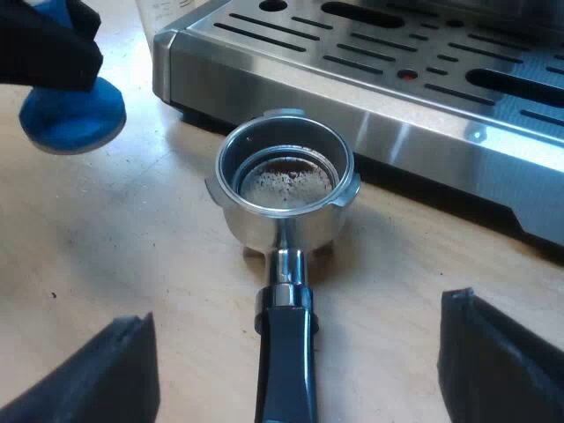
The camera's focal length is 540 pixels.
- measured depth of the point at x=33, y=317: 25.5 cm
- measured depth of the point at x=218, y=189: 22.2 cm
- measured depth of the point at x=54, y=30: 22.3 cm
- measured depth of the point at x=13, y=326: 25.2 cm
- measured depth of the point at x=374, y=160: 28.8 cm
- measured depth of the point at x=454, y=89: 27.7 cm
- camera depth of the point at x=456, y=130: 25.9 cm
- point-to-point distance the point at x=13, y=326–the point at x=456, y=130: 22.8 cm
